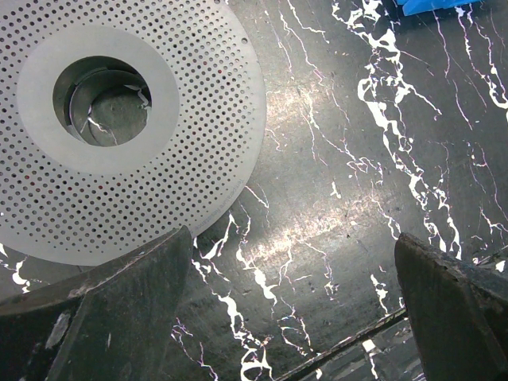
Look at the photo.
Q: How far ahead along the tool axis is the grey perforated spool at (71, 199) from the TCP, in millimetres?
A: The grey perforated spool at (71, 199) is 44 millimetres ahead.
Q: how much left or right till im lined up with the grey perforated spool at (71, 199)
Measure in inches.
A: About 5.1 inches left.
